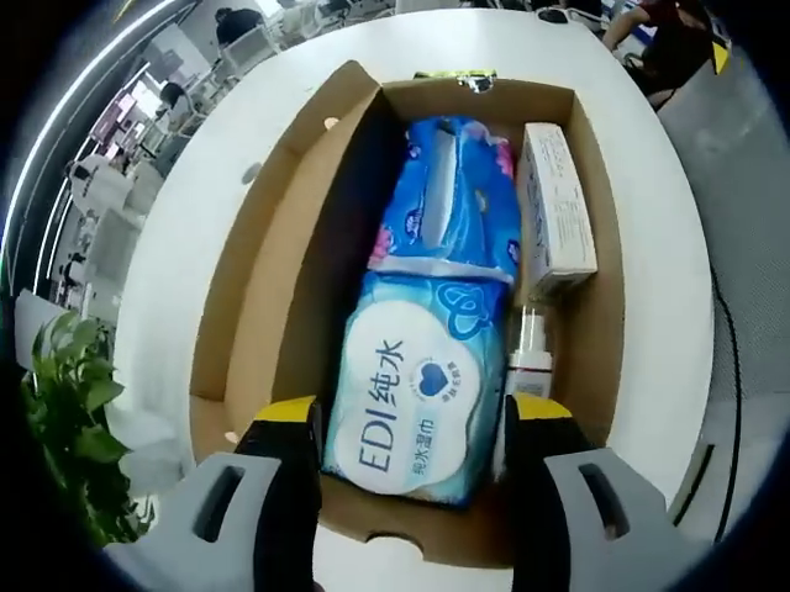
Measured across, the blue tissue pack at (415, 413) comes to 8.1 centimetres.
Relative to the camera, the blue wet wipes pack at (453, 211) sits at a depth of 14.3 centimetres.
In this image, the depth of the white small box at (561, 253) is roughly 11.9 centimetres.
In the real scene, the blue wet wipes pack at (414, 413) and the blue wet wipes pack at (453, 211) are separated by 11.1 centimetres, point to point.
